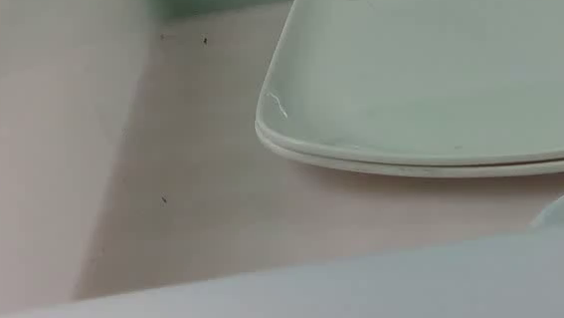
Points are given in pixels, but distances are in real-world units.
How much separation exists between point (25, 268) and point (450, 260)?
9.42 inches

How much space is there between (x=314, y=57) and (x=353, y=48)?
0.02m

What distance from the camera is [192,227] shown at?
0.41 metres

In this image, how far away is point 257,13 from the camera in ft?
1.96

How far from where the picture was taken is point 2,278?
0.34m

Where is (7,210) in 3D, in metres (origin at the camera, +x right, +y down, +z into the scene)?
(-0.103, 0.019, 0.359)

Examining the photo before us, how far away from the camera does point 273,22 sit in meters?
0.58

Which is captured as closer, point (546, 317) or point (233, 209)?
point (546, 317)

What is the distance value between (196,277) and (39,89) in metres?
0.11

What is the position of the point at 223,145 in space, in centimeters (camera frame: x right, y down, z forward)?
(-3.0, -0.7, 46.7)

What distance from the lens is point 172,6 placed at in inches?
24.58

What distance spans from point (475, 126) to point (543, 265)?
264 millimetres

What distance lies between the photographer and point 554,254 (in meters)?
0.15

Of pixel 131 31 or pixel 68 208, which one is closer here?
pixel 68 208

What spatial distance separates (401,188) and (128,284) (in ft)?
0.41

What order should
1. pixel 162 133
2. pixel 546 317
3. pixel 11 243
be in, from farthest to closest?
pixel 162 133, pixel 11 243, pixel 546 317

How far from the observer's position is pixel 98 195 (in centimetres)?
43.9

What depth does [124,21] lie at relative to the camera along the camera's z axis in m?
0.54

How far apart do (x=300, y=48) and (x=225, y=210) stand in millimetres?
106

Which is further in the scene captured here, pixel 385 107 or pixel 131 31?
pixel 131 31

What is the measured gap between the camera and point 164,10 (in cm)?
61.7

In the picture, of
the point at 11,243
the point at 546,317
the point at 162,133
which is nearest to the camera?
the point at 546,317

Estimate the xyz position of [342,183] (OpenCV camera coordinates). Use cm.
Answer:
(2.8, 1.2, 41.6)
